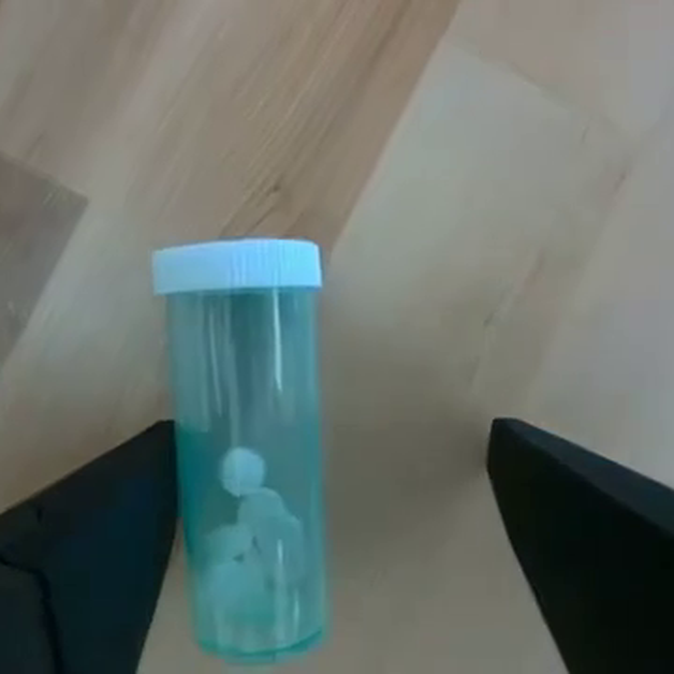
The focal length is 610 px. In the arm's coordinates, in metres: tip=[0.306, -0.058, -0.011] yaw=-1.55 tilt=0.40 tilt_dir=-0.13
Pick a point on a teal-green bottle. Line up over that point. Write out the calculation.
Teal-green bottle: at (240, 450)
Spot straight below the gripper: (332, 448)
Offset right in the picture ≈ -0.017 m
Offset up in the picture ≈ 0.002 m
Picture right, in the arm's axes = (cos(yaw), sin(yaw)) = (cos(-1.55), sin(-1.55)) = (0.021, -1.000)
Picture up, in the arm's axes = (-sin(yaw), cos(yaw)) = (1.000, 0.021)
Move = offset right * picture right + offset up * picture up = -0.017 * (0.021, -1.000) + 0.002 * (1.000, 0.021) = (0.002, 0.017) m
Target = tip + move = (0.306, -0.058) + (0.002, 0.017) = (0.308, -0.041) m
Distance to move = sqrt(0.002^2 + 0.017^2) = 0.017 m
Lined up already (within 0.02 m)? 0.017 < 0.02, so yes
